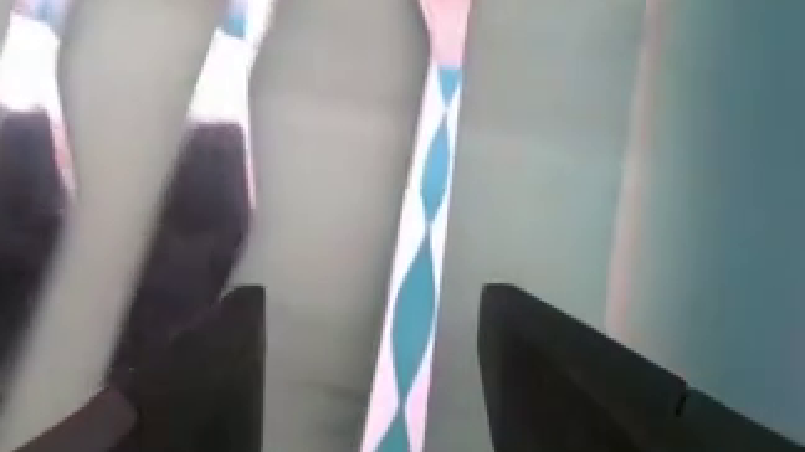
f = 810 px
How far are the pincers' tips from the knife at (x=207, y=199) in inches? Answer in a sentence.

The knife at (x=207, y=199) is 2.4 in away.

